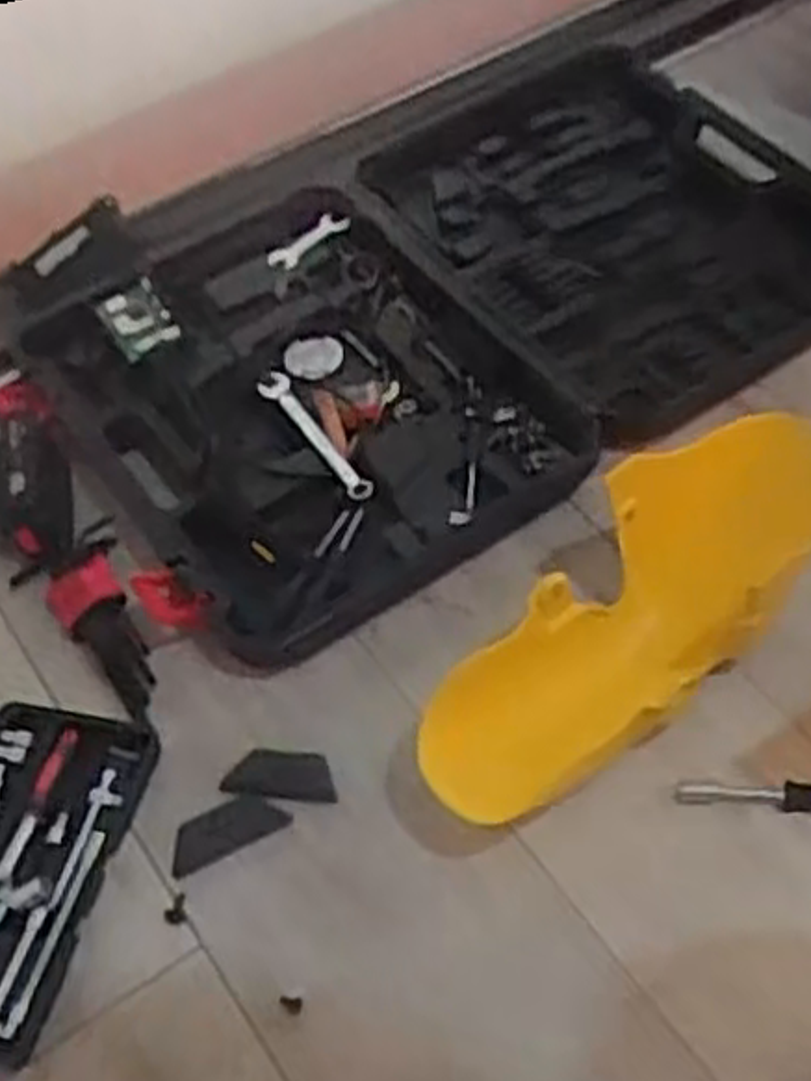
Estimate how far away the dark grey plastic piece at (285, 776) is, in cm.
89.3
